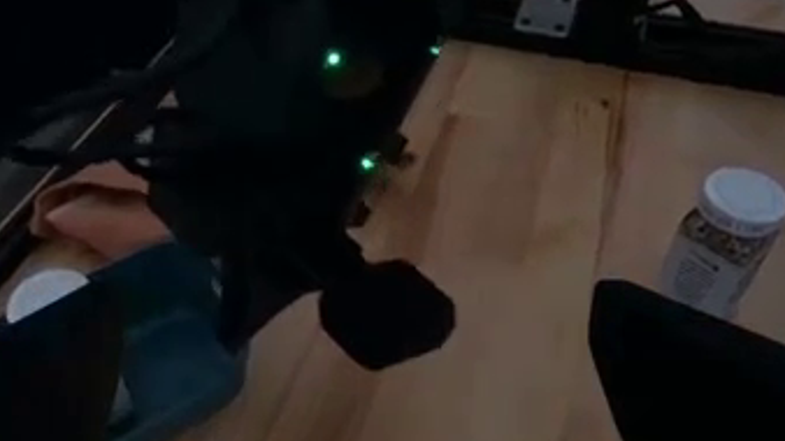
Lateral shift needed to align the end effector with the white-lidded spice jar, in centimetres? Round it. Spell it out.

Twenty-three centimetres right.

Tell me the distance between the camera and the white-lidded spice jar. I need it in centimetres. Round it. Spell it out.

Forty-two centimetres.

